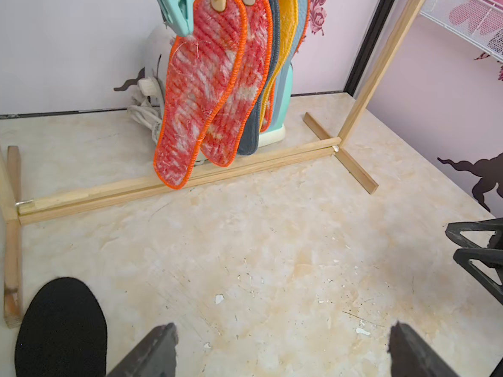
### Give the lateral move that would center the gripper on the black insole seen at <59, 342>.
0.229 m to the left

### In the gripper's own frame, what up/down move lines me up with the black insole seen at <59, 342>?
0.191 m down

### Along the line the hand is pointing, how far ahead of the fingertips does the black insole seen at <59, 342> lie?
0.133 m

